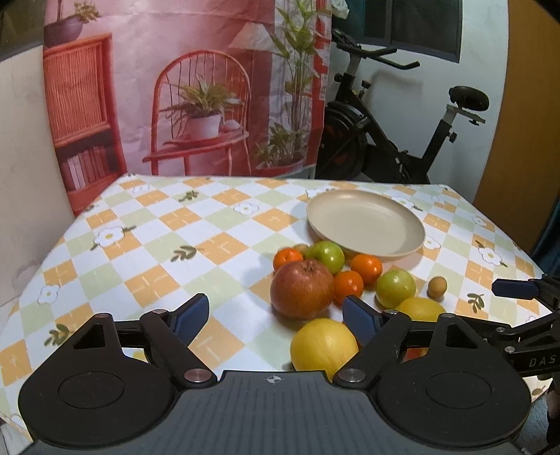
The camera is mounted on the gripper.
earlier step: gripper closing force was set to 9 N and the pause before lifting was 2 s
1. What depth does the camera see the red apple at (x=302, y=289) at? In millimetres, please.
235 mm.
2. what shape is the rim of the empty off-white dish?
round, like a circle
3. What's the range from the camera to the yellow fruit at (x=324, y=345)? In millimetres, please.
184 mm.
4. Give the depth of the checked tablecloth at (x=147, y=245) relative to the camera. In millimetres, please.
350 mm.
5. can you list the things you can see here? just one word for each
fruit, bowl, tablecloth, table, chair, plants, gripper
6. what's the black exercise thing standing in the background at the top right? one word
bike
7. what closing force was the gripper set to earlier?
the gripper's closing force was set to 9 N.
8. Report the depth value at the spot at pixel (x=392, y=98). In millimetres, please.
1296 mm.
